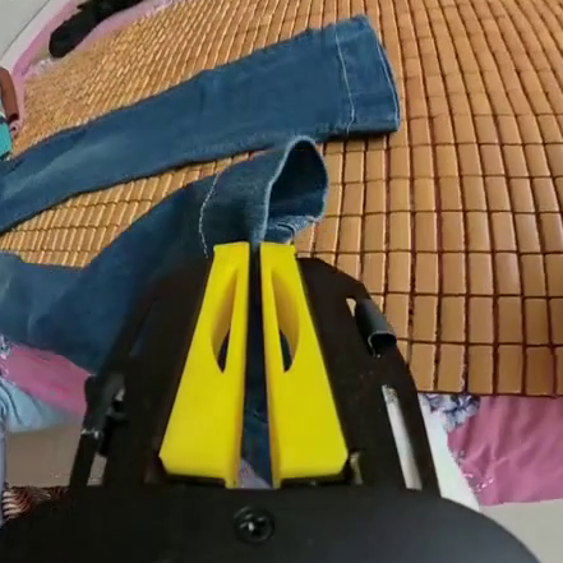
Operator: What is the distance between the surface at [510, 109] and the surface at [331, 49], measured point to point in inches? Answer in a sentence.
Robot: The Euclidean distance from the surface at [510, 109] to the surface at [331, 49] measures 9.8 inches.
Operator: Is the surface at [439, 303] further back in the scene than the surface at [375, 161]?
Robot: no
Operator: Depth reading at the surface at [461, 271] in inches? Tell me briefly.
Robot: The depth of the surface at [461, 271] is 11.1 inches.
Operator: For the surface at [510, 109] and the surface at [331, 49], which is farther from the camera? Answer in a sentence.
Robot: Ranking the surface at [510, 109] and the surface at [331, 49] by depth, the farther comes out as the surface at [331, 49].
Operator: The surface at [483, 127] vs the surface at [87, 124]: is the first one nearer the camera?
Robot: yes
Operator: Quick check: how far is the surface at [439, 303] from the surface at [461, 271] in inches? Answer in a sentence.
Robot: distance from the surface at [439, 303] to the surface at [461, 271] is roughly 1.3 inches
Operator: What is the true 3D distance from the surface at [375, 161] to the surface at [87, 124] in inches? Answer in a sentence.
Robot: The surface at [87, 124] lies at a distance from the surface at [375, 161] of about 22.6 inches.
